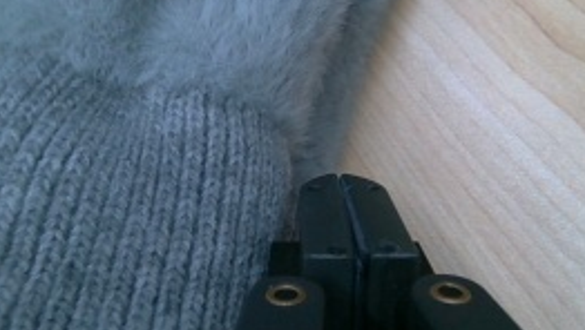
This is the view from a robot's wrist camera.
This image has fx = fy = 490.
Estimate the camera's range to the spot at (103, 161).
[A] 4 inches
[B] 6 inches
[A] 4 inches
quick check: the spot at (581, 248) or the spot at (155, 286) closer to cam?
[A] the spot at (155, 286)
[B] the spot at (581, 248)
[A] the spot at (155, 286)
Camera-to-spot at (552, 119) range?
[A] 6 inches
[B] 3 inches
[A] 6 inches
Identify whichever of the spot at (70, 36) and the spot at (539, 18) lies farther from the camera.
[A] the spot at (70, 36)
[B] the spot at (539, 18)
[B] the spot at (539, 18)
